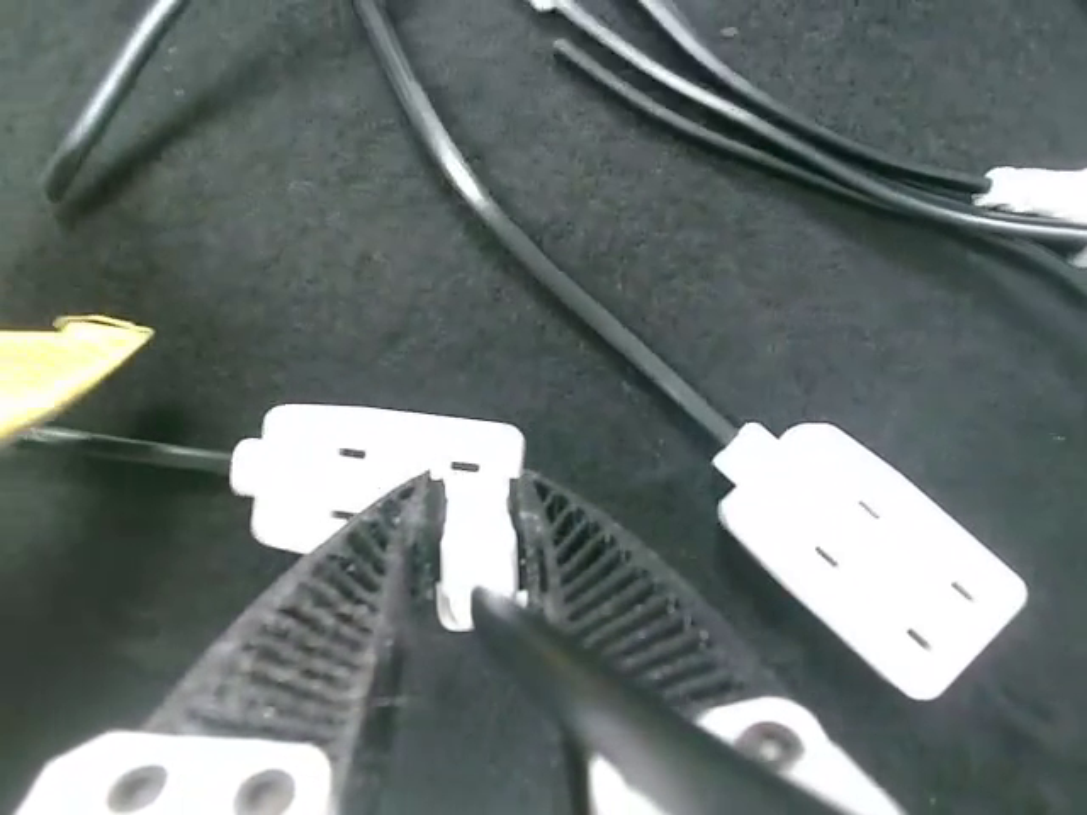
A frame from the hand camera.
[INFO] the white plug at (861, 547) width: 3 centimetres
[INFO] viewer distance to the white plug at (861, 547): 14 centimetres
